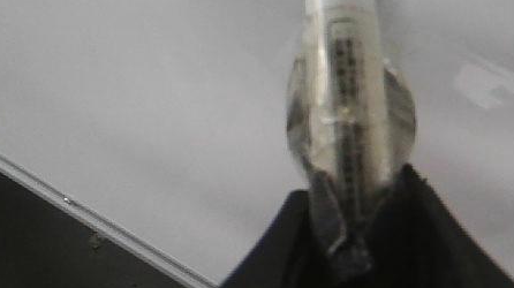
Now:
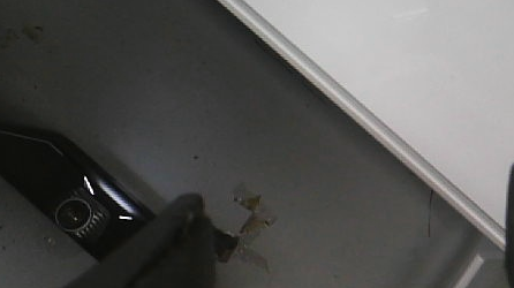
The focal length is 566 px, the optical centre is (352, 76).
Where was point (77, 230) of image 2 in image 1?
out of view
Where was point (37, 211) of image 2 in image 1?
out of view
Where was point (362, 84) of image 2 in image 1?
out of view
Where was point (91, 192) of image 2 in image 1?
out of view
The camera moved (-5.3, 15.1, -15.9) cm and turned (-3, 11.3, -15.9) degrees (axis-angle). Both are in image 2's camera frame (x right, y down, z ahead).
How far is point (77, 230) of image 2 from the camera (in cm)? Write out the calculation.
In image 1: out of view, so can't triangulate
Estimated depth ≈ 83.3 cm
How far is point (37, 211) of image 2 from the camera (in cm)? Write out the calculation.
In image 1: out of view, so can't triangulate
Estimated depth ≈ 81.0 cm
